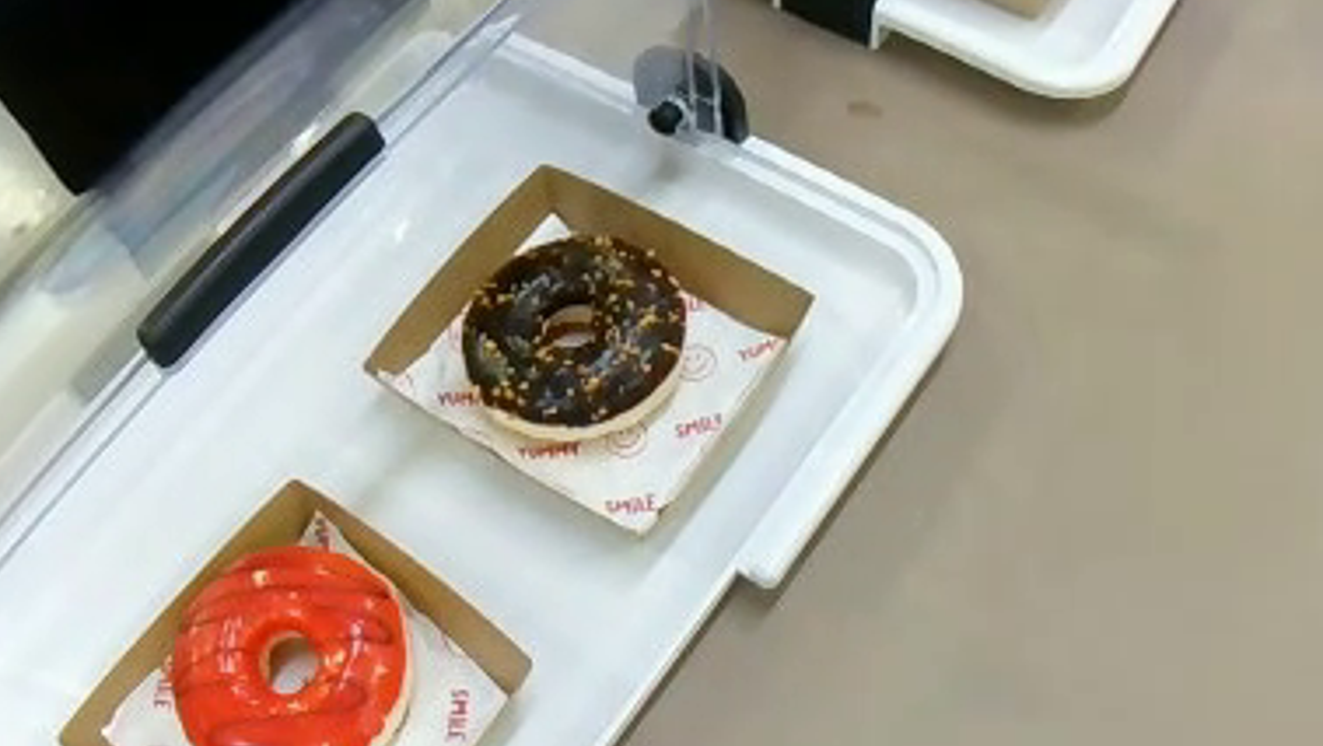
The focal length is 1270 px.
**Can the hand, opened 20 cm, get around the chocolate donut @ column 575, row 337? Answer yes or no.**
Yes.

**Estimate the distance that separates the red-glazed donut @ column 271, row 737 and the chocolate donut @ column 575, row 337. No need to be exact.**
Close to 20 cm.

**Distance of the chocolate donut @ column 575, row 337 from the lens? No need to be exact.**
Its depth is about 52 cm.

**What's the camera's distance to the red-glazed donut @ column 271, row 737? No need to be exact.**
About 44 cm from the camera.

